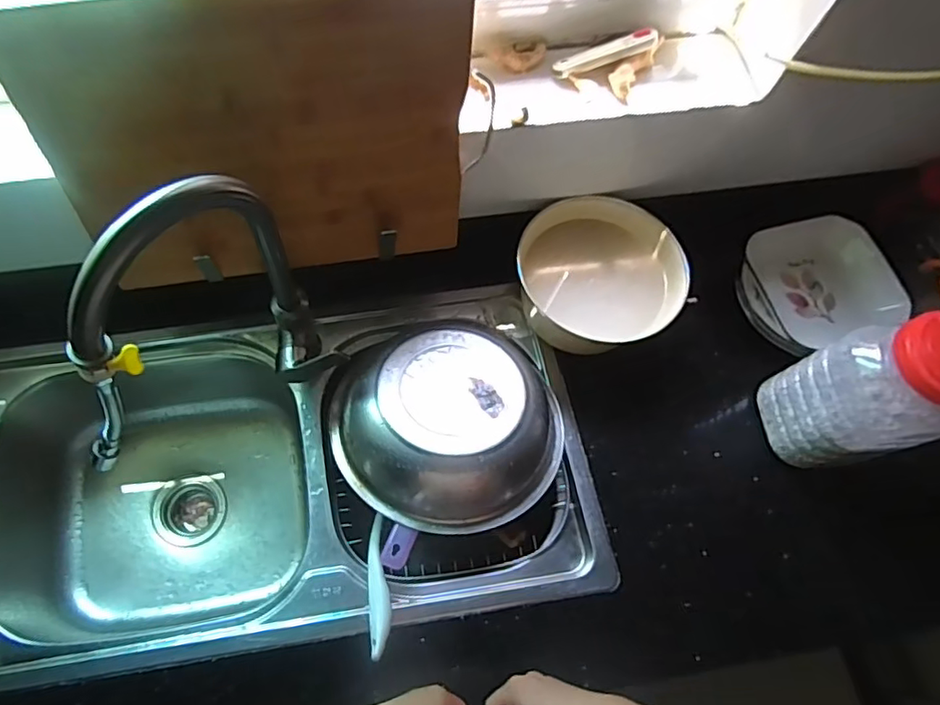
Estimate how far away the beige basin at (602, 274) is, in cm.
72.9
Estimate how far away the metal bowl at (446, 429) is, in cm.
66.6
